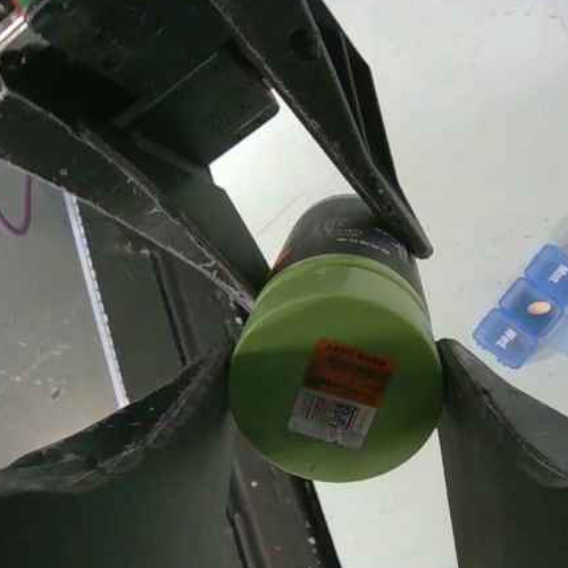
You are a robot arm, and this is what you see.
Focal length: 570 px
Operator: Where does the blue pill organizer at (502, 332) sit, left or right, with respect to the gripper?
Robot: Right.
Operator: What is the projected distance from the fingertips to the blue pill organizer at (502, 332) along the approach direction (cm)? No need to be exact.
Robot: About 14 centimetres.
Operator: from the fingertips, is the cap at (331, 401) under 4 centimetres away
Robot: Yes.
